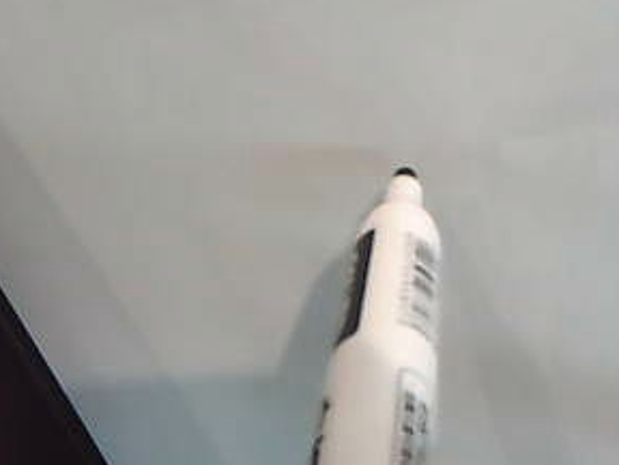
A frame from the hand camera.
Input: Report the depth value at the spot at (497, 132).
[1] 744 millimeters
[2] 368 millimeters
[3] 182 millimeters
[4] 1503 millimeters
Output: [3]
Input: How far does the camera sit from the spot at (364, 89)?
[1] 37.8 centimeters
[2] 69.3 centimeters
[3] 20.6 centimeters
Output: [3]
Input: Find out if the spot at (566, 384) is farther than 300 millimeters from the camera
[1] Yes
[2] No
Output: [2]
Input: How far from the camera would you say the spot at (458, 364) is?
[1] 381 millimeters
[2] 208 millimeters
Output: [2]
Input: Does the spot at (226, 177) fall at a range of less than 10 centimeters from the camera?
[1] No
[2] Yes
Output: [1]
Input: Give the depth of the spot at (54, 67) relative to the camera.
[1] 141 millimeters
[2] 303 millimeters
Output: [2]
